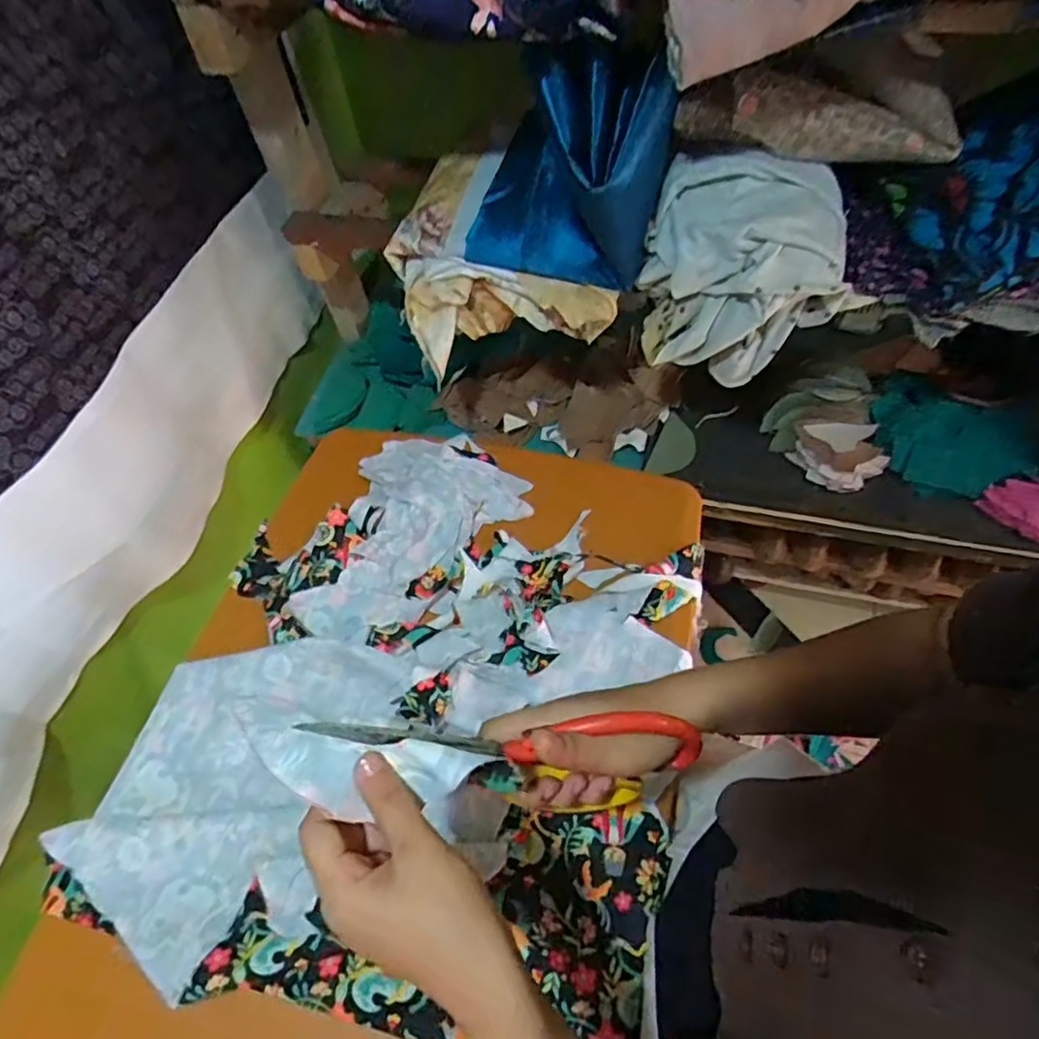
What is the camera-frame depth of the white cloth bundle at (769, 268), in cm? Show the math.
Opposite edges: (742, 151), (742, 386)
Real size across the line of sight ≈ 23.6 cm
Size in the image = 386 - 151 = 235 px
Focal length ≈ 640 px
Distance = focal length * real size / size in the image = 640 * 23.6 / 235 = 64.3 cm
